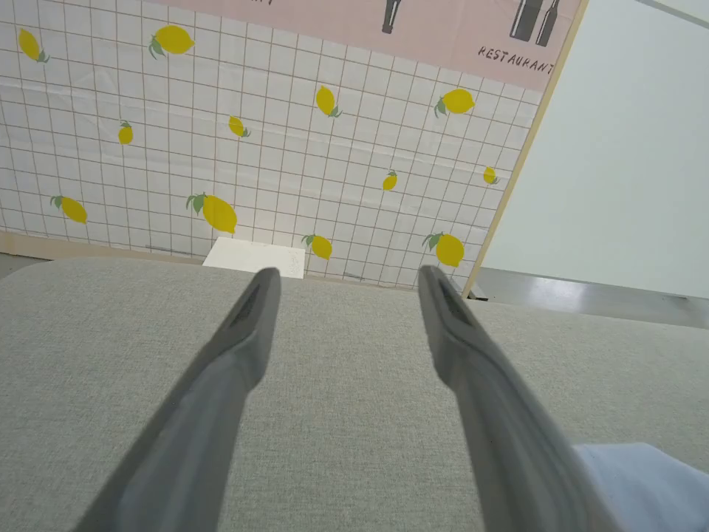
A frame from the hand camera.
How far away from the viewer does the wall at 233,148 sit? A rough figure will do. The estimated depth of the wall at 233,148 from the camera is 31 inches.
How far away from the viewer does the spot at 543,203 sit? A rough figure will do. The estimated depth of the spot at 543,203 from the camera is 44 inches.
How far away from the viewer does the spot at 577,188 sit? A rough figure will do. The estimated depth of the spot at 577,188 from the camera is 44 inches.
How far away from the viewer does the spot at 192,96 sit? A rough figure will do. The estimated depth of the spot at 192,96 from the camera is 28 inches.
